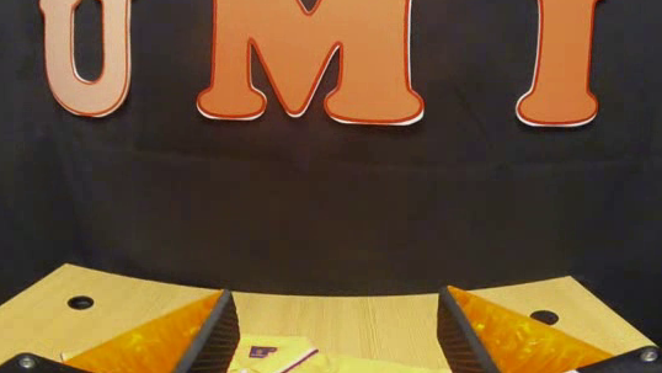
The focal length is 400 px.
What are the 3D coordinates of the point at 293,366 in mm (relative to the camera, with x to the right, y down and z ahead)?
(-48, 273, 477)

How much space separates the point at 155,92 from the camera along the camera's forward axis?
1.879ft

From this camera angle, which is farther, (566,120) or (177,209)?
(177,209)

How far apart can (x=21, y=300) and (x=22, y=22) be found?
609 mm

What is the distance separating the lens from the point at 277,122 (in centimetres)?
57.6

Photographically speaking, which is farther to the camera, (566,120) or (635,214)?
(635,214)

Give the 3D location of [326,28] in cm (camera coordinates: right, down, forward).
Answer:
(-0.6, -24.8, 51.3)

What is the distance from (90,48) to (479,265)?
81.3cm

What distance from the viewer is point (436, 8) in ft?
1.622

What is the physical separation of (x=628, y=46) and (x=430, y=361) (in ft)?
2.120

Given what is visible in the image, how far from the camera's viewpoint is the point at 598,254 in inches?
26.07

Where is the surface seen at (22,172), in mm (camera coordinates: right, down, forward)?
(-631, 1, 637)

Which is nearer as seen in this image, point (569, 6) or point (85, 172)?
point (569, 6)

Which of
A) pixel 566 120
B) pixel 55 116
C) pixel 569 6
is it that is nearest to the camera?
pixel 569 6

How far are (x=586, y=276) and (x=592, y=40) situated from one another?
0.528 metres

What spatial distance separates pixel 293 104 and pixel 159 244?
1.286 feet

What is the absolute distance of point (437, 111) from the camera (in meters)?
0.557

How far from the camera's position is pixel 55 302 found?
0.566 m

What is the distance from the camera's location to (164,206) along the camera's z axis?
2.135 feet

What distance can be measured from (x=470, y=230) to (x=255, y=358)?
408mm

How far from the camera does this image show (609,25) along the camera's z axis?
48.3cm

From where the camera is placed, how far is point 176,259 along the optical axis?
2.274 ft

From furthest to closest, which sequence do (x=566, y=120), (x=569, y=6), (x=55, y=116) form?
1. (x=55, y=116)
2. (x=566, y=120)
3. (x=569, y=6)
